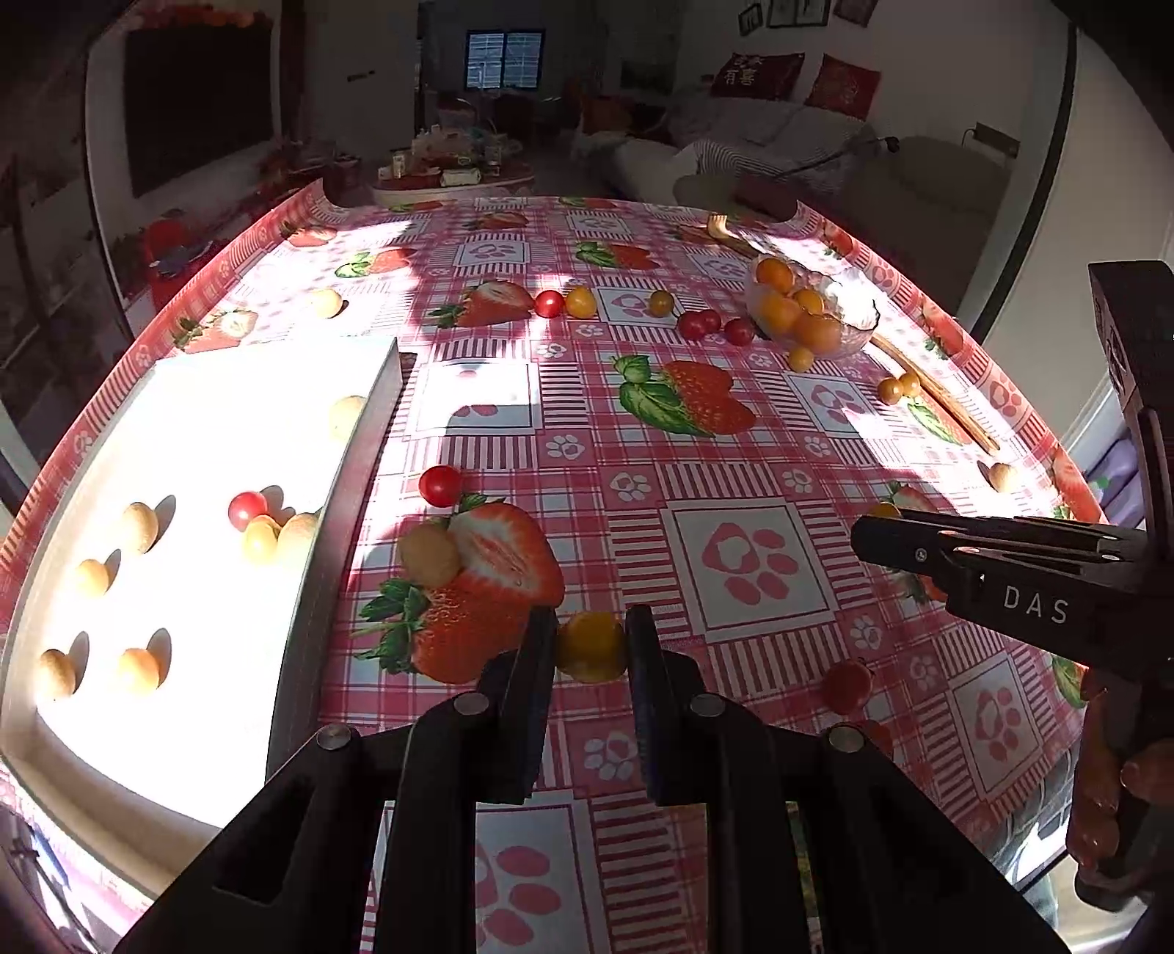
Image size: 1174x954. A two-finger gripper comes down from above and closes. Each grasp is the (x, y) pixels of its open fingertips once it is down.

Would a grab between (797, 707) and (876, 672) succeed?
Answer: Yes

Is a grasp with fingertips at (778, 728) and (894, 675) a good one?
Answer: Yes

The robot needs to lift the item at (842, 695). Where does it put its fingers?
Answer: [[818, 647], [860, 736]]

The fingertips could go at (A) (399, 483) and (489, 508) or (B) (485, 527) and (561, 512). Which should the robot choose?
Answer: A

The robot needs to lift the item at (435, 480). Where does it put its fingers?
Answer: [[399, 506], [486, 485]]

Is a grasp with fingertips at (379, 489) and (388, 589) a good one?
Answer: No

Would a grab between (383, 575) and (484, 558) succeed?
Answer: Yes

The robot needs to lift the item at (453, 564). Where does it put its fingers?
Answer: [[383, 586], [484, 550]]

